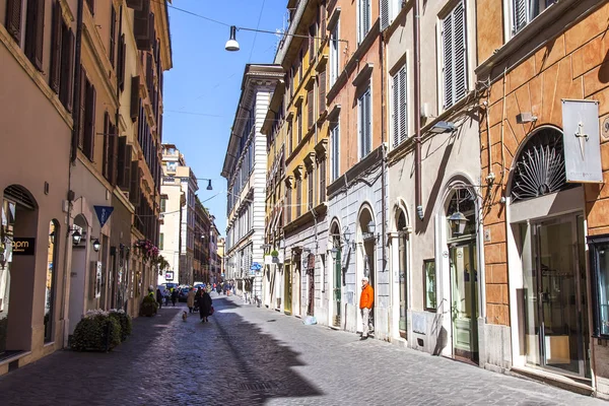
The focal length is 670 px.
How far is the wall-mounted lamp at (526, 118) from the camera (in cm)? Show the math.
Edge pixels: (516, 119), (536, 116)
Real size ≈ 30.9 cm
Apparent size = sqrt((536 - 516)^2 + (119 - 116)^2) = 20 px
Distance from the camera = focal length * real size / apparent size = 670 * 30.9 / 20 = 1035.2 cm
